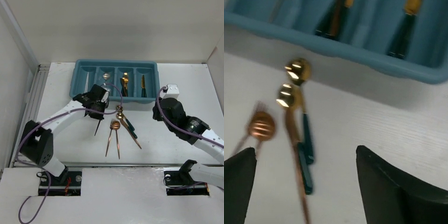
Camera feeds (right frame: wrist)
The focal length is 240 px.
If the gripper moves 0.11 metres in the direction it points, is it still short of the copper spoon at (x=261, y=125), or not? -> Yes.
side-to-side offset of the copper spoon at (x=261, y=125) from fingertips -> 82 millimetres to the left.
